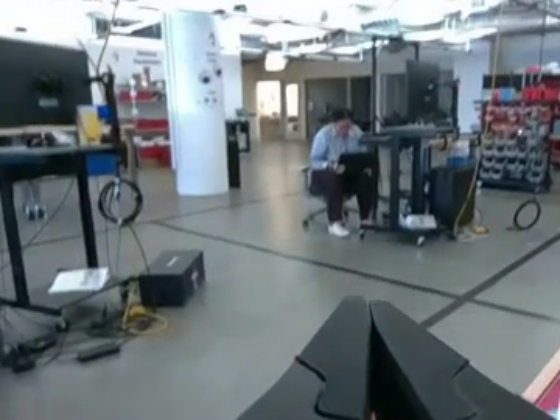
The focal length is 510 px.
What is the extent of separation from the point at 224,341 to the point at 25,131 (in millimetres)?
1479

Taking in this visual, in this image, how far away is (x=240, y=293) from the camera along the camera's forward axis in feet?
10.530

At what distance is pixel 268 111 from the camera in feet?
20.729

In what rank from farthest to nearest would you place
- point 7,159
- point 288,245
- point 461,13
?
point 461,13 → point 288,245 → point 7,159

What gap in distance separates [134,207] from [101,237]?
3.873ft

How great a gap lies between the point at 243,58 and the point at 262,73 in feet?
0.962

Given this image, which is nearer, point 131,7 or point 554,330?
point 554,330

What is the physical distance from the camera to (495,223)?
447.5 centimetres

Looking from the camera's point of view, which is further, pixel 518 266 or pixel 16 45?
pixel 518 266

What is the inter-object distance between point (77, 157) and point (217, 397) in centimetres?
155.8

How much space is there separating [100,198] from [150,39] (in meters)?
3.710

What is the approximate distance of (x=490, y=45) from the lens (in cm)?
567.1

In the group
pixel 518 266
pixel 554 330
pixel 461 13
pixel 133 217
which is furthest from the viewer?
pixel 461 13

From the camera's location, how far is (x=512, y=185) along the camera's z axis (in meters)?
5.673

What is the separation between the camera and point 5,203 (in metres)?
2.738

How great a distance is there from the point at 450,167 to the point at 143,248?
2.637 meters

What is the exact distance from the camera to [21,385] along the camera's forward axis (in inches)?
89.36

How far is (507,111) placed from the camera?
5.590m

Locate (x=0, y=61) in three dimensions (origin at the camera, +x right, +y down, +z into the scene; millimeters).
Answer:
(-1290, -687, 2465)

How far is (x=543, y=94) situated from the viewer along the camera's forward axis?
550.1 cm

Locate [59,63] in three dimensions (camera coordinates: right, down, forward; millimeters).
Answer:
(-1133, -759, 2731)

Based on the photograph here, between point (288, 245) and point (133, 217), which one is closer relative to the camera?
point (133, 217)

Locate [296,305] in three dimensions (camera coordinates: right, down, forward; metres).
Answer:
(0.101, 0.567, 2.963)
